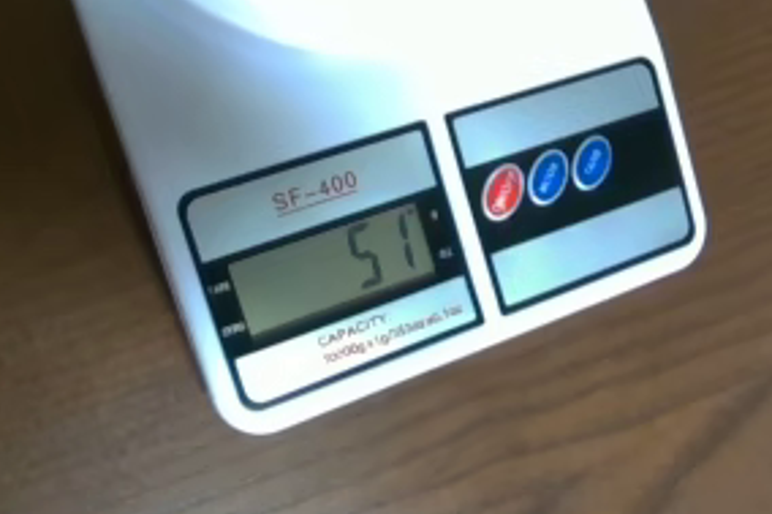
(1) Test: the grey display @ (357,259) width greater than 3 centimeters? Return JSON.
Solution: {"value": false}
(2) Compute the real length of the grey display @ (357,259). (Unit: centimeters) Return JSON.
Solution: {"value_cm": 5.0}
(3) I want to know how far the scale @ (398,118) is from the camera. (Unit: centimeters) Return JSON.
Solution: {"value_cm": 22.5}
